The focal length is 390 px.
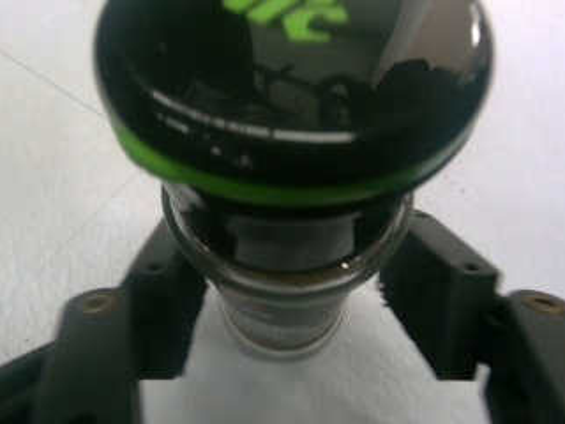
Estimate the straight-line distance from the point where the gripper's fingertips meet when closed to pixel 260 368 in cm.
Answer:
4.6

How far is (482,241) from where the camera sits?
146 mm

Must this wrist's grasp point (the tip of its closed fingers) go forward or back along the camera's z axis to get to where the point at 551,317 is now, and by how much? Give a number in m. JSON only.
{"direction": "back", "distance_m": 0.053}

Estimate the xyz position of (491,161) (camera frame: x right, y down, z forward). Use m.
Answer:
(0.086, -0.021, 0.163)

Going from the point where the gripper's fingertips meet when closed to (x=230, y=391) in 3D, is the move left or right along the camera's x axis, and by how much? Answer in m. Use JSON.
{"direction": "left", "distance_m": 0.018}

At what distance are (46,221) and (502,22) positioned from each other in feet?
0.786

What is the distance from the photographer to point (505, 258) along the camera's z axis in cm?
14.2

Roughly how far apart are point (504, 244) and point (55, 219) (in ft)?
0.566

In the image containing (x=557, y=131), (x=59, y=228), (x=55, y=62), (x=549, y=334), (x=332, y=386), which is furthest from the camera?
(x=55, y=62)

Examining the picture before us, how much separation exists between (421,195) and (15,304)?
0.158 metres

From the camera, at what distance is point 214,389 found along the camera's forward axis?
121 millimetres

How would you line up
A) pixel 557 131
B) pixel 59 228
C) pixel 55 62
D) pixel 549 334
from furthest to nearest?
pixel 55 62 → pixel 557 131 → pixel 59 228 → pixel 549 334

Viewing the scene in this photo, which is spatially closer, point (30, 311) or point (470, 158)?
point (30, 311)

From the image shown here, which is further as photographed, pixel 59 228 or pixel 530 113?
pixel 530 113

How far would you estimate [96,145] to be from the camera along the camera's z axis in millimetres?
166

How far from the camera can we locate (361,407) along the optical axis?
119 mm

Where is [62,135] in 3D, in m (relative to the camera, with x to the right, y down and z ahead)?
(-0.101, -0.035, 0.169)

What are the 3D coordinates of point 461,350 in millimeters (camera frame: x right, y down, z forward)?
(32, 25, 70)

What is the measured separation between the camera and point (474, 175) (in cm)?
15.9

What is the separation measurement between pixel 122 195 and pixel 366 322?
4.19 inches

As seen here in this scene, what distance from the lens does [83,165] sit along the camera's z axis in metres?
0.161

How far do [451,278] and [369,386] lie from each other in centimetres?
6.8

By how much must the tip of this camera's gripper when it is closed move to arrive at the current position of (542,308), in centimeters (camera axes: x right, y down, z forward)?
(3.9, 0.9, -5.0)

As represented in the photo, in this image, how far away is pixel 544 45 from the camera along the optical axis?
19.7 centimetres

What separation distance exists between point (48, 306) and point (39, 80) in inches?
4.74

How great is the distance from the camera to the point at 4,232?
0.146 metres

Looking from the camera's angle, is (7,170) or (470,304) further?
(7,170)
